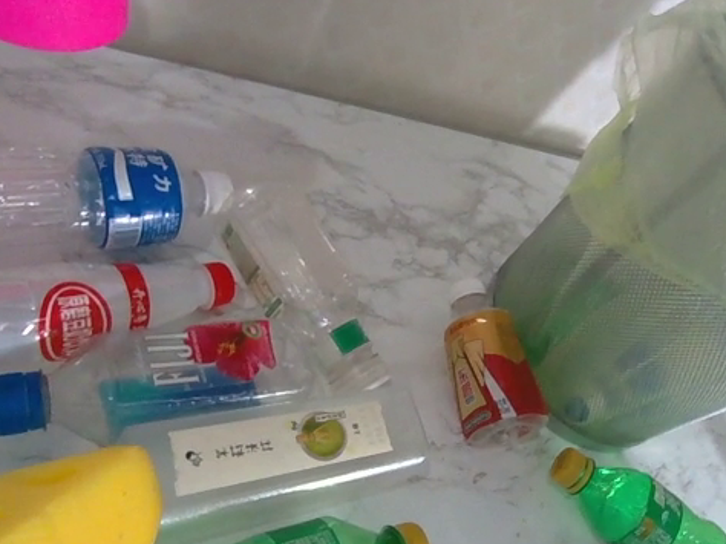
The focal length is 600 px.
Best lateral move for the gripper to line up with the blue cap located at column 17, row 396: left.
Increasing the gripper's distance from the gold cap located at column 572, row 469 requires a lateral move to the left.
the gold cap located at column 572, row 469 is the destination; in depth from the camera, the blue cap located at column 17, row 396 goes farther
